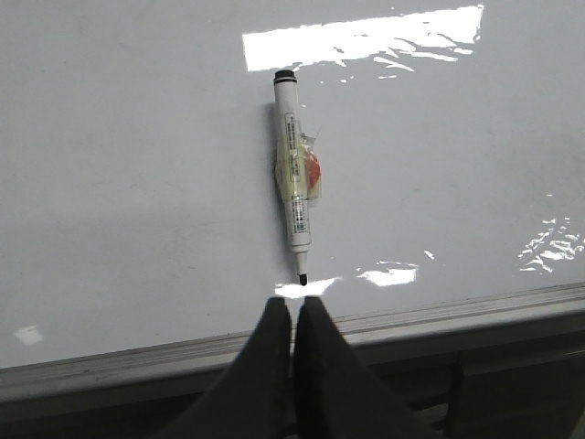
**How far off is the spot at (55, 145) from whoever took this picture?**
It's about 29.7 centimeters away.

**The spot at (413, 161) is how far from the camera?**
The camera is 32.1 centimeters from the spot at (413, 161).

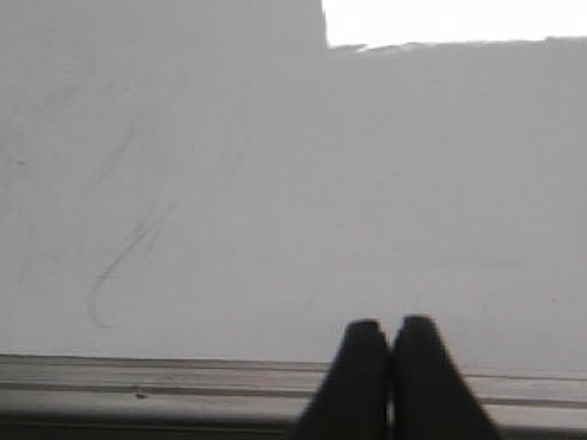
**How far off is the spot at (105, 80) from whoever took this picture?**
It's about 31.9 centimeters away.

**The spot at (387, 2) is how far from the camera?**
The camera is 30.0 centimeters from the spot at (387, 2).

